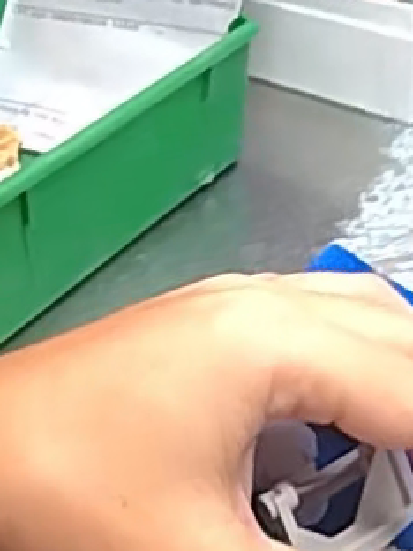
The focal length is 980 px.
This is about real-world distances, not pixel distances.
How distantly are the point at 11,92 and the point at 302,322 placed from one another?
0.898ft

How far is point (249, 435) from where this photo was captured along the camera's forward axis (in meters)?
0.214

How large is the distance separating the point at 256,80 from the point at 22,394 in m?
0.281

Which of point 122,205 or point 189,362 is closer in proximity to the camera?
point 189,362

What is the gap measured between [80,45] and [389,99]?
0.140m

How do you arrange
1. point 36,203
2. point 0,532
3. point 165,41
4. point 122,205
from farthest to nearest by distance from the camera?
point 165,41, point 122,205, point 36,203, point 0,532

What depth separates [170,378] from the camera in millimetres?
212

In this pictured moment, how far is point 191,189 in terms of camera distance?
15.46 inches

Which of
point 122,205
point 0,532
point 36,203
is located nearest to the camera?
point 0,532

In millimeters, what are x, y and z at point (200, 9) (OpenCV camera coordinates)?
(-2, -107, 390)

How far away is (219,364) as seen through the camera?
21.1 centimetres

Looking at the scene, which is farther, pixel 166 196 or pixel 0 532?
pixel 166 196

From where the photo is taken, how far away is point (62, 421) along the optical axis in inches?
8.41

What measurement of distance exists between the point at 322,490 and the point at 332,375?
0.065 meters

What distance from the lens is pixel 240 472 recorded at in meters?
0.217

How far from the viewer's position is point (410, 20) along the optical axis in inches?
15.99

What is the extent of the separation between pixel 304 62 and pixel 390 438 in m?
0.268

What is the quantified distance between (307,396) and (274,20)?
10.81 inches

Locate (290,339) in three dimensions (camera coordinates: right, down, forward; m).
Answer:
(0.018, 0.014, 0.214)

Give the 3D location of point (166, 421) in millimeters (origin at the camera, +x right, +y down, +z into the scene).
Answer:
(-8, 30, 209)

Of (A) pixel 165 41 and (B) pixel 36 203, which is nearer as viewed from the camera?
(B) pixel 36 203

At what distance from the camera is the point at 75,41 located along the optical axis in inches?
17.25

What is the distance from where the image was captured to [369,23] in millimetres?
418
